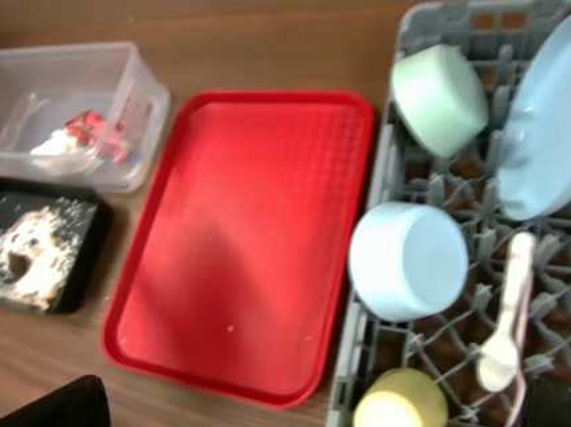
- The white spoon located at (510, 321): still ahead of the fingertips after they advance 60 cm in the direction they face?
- No
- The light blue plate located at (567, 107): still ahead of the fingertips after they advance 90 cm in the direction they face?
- No
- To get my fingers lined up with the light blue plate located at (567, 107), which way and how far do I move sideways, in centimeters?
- Right: 23.2 cm
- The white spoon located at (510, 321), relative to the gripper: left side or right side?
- Right
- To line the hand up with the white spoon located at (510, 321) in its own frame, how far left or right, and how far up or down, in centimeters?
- Right: 18.3 cm, down: 17.0 cm
